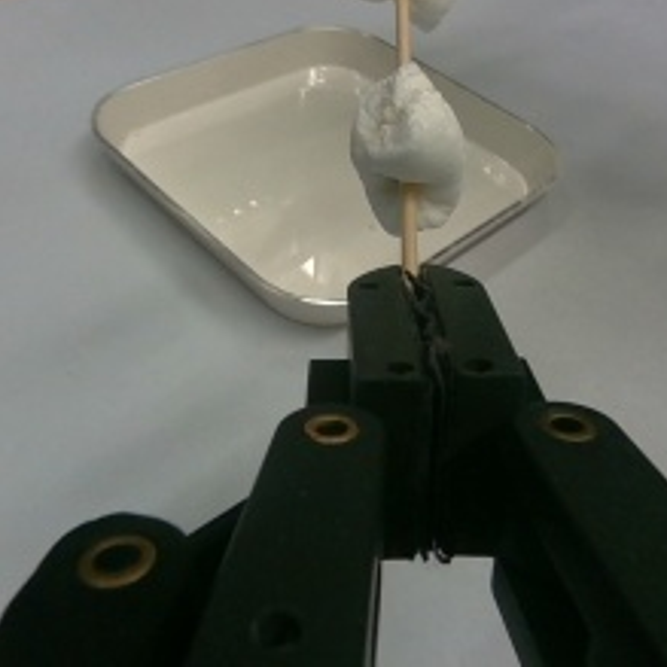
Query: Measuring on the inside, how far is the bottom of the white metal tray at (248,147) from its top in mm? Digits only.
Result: 16
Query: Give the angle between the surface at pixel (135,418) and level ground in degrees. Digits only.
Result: 0
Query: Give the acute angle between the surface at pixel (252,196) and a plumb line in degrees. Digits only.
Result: 90
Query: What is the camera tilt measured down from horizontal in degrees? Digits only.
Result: 50
